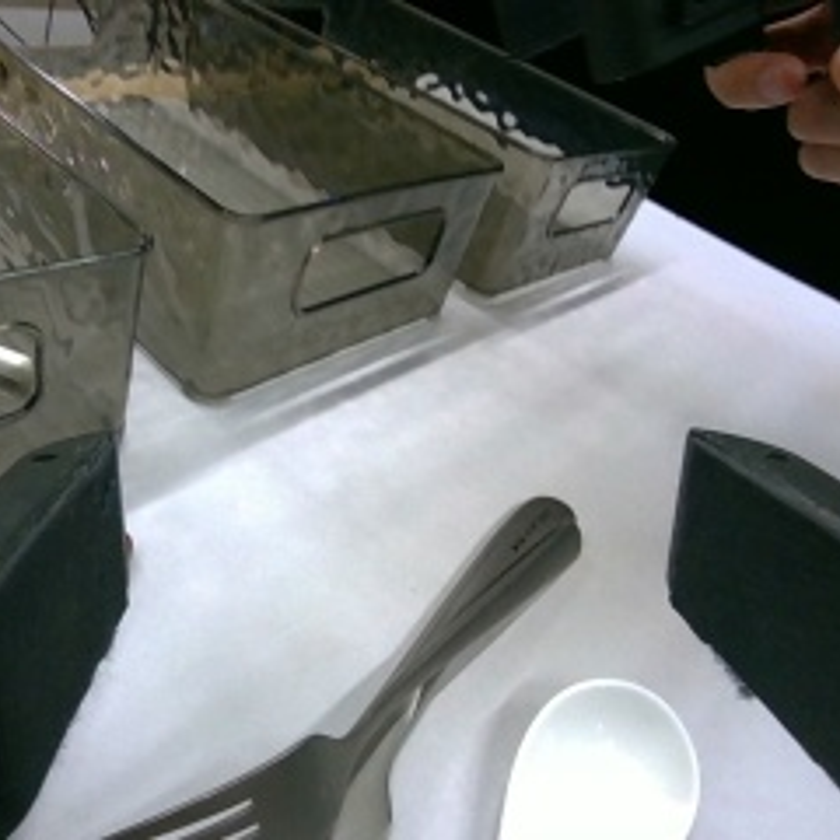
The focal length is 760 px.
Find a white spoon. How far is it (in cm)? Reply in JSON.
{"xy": [603, 778], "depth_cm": 20.1}
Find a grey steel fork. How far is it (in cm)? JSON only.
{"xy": [281, 803], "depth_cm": 17.3}
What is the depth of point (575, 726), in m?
0.20
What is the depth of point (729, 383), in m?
0.40
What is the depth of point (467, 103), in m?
0.52
